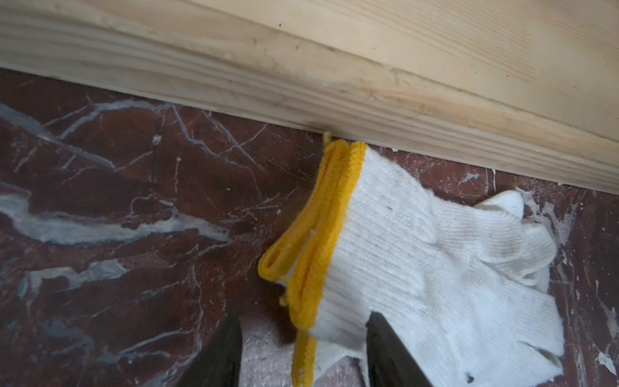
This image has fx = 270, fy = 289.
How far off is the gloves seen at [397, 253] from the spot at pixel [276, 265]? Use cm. 5.2 cm
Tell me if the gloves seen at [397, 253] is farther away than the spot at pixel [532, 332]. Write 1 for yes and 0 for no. 0
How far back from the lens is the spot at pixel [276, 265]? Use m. 0.115 m
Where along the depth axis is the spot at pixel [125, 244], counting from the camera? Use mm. 119 mm
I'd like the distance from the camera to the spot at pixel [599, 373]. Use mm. 233 mm
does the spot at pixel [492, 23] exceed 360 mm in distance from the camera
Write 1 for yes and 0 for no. 0
